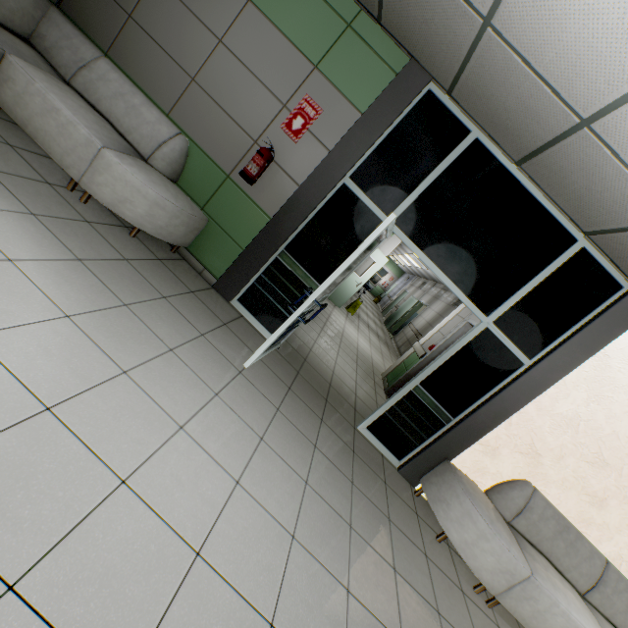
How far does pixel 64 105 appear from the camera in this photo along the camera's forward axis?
115 inches

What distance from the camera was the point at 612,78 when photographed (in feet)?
6.11

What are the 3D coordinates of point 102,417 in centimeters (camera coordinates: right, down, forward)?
(-112, 55, 167)

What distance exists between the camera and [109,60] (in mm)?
3559

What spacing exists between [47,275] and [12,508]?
152 cm

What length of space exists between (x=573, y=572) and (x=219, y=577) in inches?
170

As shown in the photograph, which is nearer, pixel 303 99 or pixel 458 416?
pixel 303 99

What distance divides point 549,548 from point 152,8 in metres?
7.54

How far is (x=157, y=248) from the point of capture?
359cm

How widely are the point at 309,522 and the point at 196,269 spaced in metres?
3.03

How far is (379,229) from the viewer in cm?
268

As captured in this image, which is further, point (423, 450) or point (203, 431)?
point (423, 450)

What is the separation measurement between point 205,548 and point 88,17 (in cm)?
545

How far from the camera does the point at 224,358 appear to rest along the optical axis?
9.64 ft

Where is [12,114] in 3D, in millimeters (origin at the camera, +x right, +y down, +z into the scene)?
(-2879, -1905, 2996)

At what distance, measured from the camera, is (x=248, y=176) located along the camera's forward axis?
11.5ft

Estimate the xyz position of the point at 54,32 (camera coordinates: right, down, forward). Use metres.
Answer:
(-2.86, -3.10, 3.46)

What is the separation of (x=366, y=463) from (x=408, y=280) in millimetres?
20123

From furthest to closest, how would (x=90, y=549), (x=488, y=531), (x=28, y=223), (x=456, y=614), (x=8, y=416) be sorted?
(x=488, y=531)
(x=456, y=614)
(x=28, y=223)
(x=8, y=416)
(x=90, y=549)

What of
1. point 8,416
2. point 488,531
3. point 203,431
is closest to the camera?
point 8,416

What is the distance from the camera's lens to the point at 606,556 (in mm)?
3783

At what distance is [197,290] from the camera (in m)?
3.56

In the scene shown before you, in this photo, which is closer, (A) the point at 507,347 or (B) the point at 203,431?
(B) the point at 203,431
